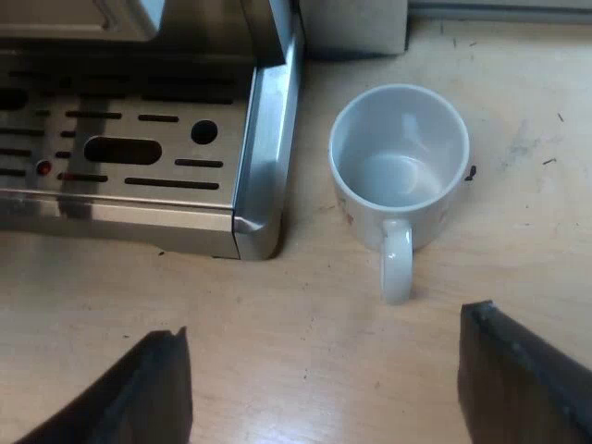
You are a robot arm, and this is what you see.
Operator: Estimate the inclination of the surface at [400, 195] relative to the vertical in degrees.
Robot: roughly 88 degrees
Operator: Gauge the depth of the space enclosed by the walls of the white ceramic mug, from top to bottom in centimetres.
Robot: roughly 9.0 centimetres
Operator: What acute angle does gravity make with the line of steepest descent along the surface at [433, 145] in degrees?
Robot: roughly 0 degrees
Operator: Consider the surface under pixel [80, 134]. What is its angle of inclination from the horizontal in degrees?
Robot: roughly 1 degree
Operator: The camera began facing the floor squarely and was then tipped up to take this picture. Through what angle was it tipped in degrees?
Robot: roughly 20 degrees
